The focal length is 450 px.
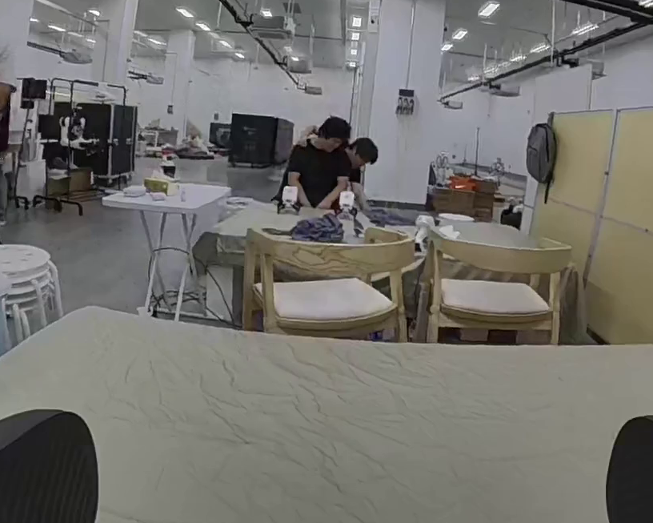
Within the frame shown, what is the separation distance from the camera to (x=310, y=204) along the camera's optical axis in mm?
3369

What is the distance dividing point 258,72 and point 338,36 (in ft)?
5.768

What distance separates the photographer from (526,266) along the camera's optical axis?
4.989ft

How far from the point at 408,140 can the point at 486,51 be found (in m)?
3.285

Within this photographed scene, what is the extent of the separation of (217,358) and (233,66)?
8.615 m

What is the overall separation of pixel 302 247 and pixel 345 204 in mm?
1740

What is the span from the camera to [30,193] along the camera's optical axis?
443.5cm

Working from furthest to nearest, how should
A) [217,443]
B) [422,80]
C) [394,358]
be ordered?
[422,80] → [394,358] → [217,443]

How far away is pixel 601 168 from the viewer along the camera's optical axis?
8.053ft

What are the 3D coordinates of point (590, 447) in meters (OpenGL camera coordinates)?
(0.520, -0.397, -0.783)

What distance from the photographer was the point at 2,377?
814 mm

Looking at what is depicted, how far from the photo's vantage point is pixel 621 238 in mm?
2212

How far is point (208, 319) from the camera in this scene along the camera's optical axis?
8.058 feet

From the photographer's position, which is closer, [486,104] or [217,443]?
[217,443]

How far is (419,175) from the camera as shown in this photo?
22.612ft

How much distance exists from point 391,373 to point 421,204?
6.180 meters

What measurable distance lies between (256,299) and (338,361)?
64.8 cm

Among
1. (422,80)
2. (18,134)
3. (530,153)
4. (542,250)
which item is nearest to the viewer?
(542,250)

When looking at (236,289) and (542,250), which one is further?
(236,289)

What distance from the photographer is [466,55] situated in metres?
8.116

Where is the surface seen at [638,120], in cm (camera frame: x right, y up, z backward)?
(174.2, 73.2, -205.1)

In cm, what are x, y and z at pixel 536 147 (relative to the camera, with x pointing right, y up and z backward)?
(161.6, 84.2, -317.2)

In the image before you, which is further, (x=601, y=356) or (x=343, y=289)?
(x=343, y=289)
